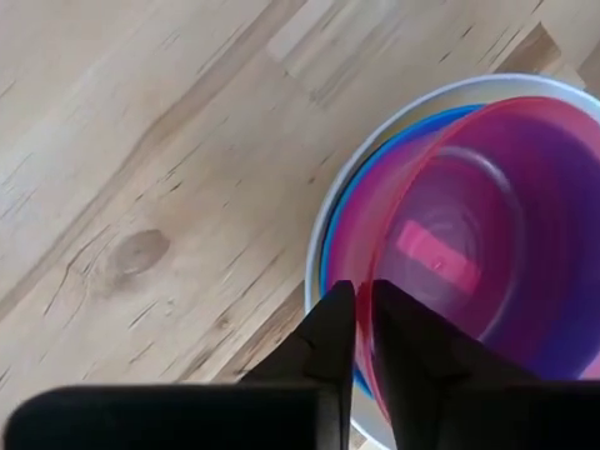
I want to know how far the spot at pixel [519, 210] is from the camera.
The depth is 169 mm.
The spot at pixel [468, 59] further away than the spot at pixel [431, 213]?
yep
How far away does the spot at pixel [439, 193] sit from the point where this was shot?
168 mm, roughly.
